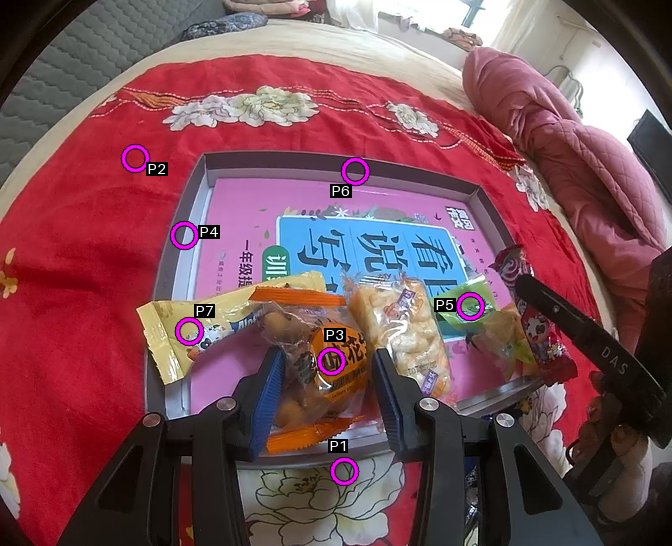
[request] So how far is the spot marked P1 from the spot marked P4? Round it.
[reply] 19 centimeters
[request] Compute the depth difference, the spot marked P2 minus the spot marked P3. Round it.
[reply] 8 centimeters
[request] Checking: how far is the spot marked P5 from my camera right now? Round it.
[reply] 19 centimeters
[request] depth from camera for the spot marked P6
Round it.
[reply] 23 centimeters
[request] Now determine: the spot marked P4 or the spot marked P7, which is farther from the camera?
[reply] the spot marked P4
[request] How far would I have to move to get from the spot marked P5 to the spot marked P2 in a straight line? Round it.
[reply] 36 centimeters
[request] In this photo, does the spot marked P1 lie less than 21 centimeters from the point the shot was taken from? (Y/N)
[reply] Y
